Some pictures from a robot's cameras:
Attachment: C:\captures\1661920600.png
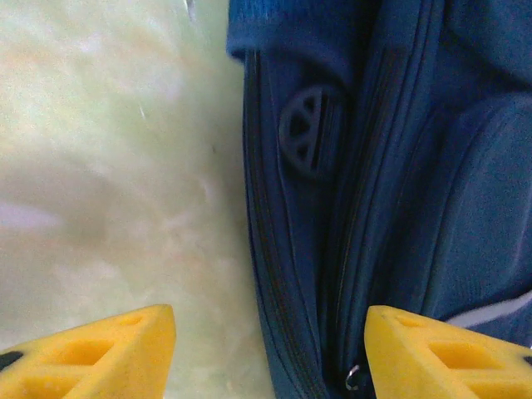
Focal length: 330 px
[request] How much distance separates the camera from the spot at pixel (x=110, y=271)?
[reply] Around 10.9 centimetres.
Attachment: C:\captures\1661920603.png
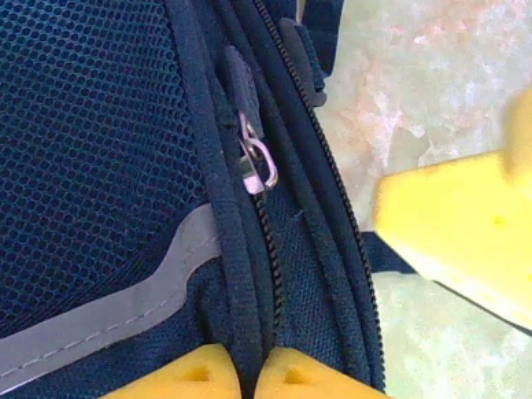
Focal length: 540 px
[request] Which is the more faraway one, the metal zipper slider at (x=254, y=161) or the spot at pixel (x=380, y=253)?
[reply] The spot at pixel (x=380, y=253).
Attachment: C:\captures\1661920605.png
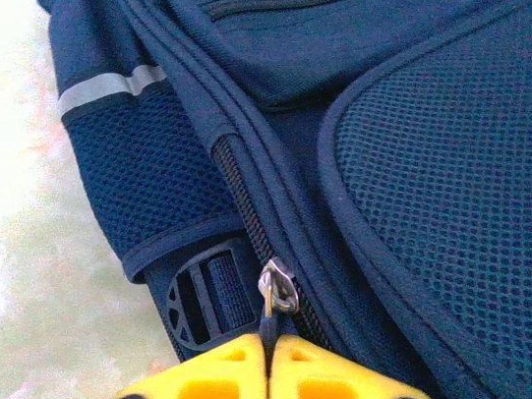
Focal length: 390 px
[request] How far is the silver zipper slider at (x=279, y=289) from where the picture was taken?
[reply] Looks like 9.1 centimetres.
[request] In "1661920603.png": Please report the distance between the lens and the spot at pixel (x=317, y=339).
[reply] 10.3 centimetres or so.
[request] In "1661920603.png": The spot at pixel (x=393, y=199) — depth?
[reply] Somewhere near 14.7 centimetres.
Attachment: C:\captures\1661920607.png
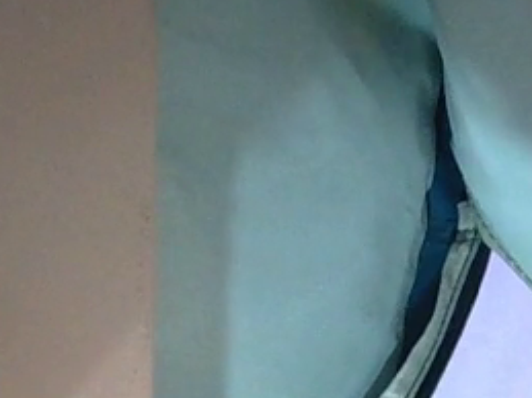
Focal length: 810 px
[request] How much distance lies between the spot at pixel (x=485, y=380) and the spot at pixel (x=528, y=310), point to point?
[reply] It comes to 7.7 centimetres.
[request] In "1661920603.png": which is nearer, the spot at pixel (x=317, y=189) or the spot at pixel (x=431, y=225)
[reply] The spot at pixel (x=317, y=189) is in front.
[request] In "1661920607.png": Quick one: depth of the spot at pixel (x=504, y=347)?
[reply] The spot at pixel (x=504, y=347) sits about 72.3 centimetres away.
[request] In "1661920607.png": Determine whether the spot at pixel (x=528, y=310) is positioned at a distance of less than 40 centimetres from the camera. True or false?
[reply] False.
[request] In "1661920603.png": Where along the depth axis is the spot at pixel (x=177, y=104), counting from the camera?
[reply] It's roughly 9.8 centimetres from the lens.
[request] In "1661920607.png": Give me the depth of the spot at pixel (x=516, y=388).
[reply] 70.4 centimetres, roughly.
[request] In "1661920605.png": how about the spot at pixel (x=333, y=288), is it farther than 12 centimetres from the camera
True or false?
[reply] False.
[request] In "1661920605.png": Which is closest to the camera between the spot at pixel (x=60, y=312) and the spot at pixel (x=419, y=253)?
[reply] The spot at pixel (x=419, y=253) is the nearer one.
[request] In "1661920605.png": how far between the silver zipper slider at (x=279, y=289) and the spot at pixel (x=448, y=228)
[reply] 4.5 centimetres or so.
